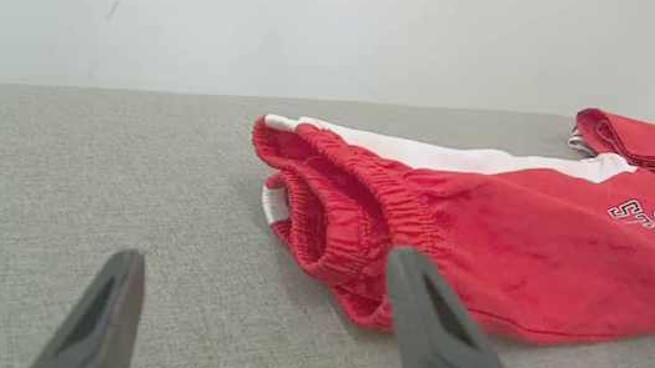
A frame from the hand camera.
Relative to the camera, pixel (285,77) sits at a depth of 70.4 centimetres.
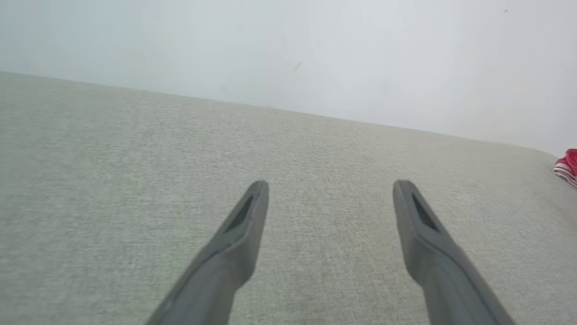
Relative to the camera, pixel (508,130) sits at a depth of 70.4 centimetres.
